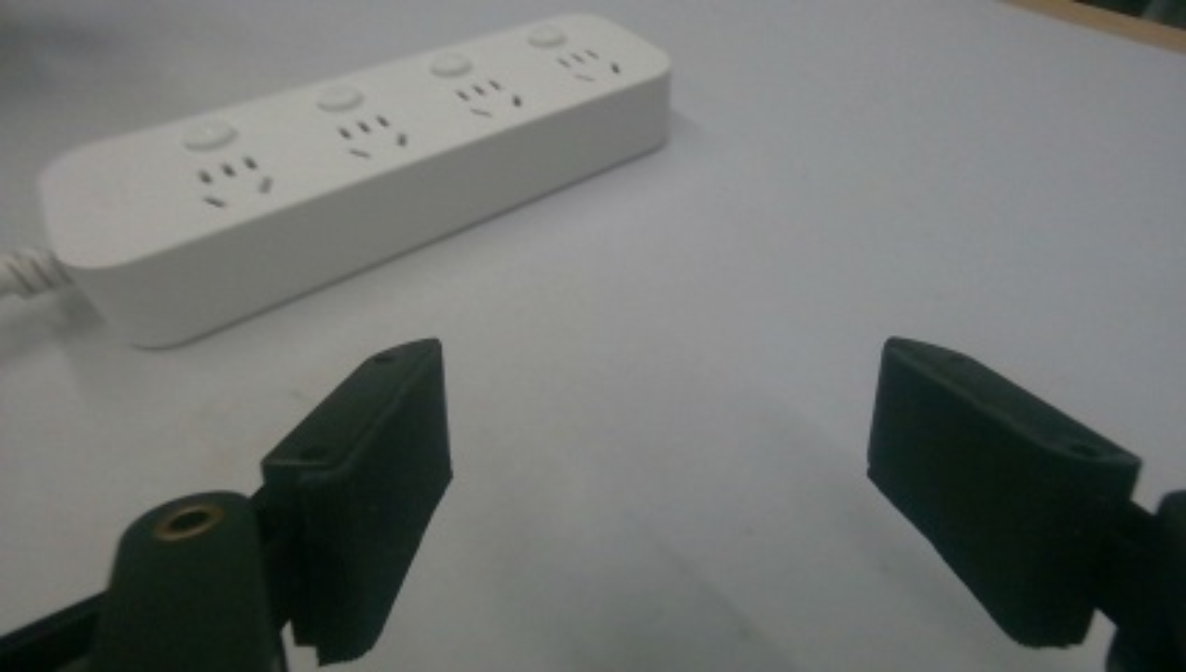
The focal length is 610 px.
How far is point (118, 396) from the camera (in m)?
0.16
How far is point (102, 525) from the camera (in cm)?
13.8
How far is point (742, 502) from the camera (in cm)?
14.5
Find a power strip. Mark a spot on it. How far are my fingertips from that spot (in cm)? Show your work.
Where the fingertips would meet: at (639, 382), depth ≈ 11.2 cm
Power strip: at (216, 211), depth ≈ 16.4 cm
Ahead = object depth − fingertip depth = 16.4 − 11.2 = 5.2 cm
Right of the fingertips ≈ -11.1 cm
Down from the fingertips ≈ -4.3 cm
Total distance = √(ahead² + right² + down²) = √(5.2² + (-11.1)² + (-4.3)²) = 13.0 cm
